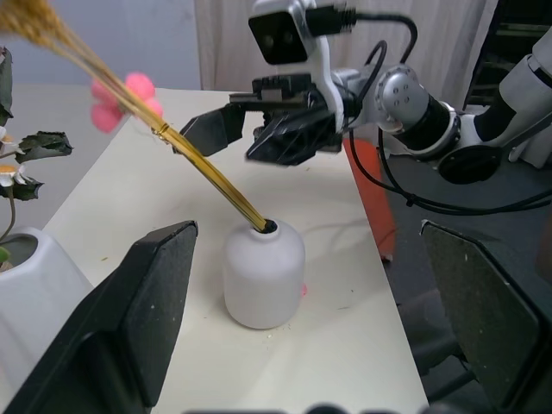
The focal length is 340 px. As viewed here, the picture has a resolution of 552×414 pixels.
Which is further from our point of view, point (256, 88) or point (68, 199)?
point (68, 199)

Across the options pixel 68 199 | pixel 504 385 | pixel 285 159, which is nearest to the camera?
pixel 504 385

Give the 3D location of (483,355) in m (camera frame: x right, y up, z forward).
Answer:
(0.046, -0.032, 0.075)

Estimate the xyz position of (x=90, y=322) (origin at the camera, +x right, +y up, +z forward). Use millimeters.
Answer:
(-33, -20, 60)

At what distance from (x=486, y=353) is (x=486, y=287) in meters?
0.014

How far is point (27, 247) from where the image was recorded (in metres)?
0.186

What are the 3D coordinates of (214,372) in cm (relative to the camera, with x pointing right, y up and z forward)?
(-5.0, -12.9, 26.9)

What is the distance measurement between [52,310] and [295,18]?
232mm

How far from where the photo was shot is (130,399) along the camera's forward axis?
67mm

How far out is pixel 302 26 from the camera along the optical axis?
0.227 m

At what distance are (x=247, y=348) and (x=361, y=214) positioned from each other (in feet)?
0.714

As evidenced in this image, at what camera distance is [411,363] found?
27.7 cm

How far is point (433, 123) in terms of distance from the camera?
1.136 ft

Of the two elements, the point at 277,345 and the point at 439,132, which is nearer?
the point at 277,345

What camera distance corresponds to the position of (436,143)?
1.176ft

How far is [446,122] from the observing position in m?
0.350

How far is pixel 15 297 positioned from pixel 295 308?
204mm

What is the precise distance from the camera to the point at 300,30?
0.227m

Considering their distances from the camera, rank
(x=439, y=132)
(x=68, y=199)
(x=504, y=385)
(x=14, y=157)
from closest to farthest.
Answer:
(x=504, y=385), (x=14, y=157), (x=439, y=132), (x=68, y=199)

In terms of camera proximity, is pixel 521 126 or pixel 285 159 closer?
pixel 285 159

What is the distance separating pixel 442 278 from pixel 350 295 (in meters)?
0.245

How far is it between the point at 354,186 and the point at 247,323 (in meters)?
0.254

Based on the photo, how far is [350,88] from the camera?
29.8 centimetres
